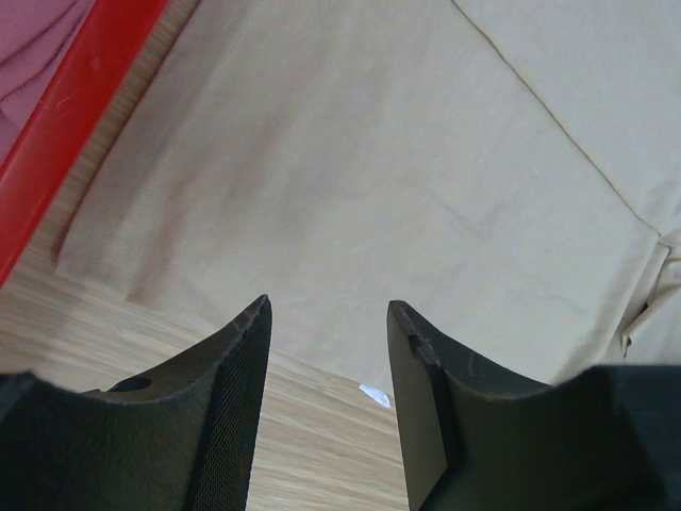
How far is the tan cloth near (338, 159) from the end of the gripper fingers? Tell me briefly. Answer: Around 105 millimetres to the tan cloth near (338, 159).
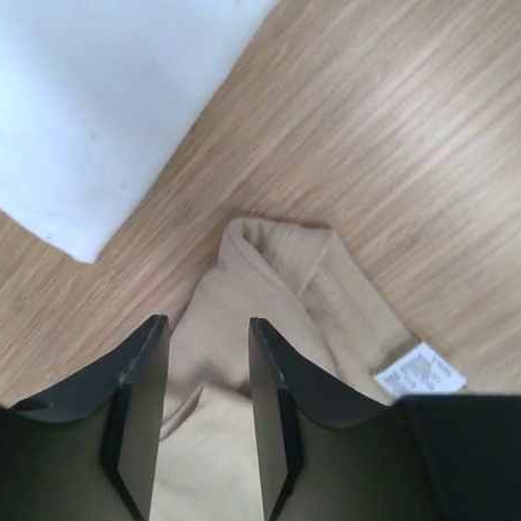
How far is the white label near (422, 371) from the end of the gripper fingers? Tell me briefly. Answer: Around 117 millimetres to the white label near (422, 371).
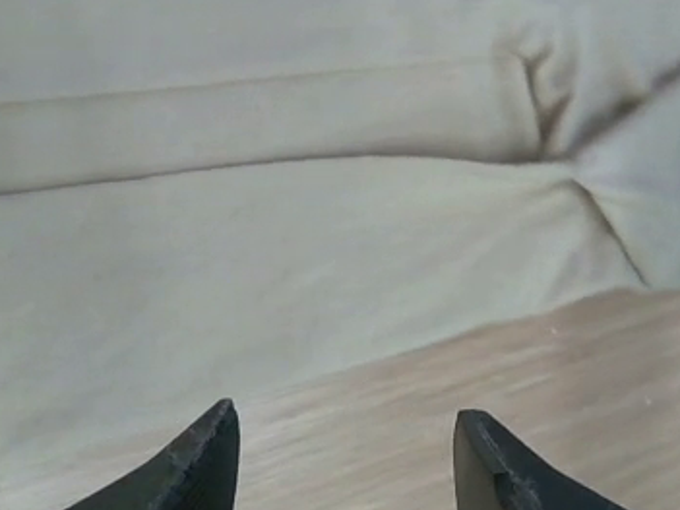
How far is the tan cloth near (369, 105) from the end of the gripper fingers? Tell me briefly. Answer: Around 193 millimetres to the tan cloth.
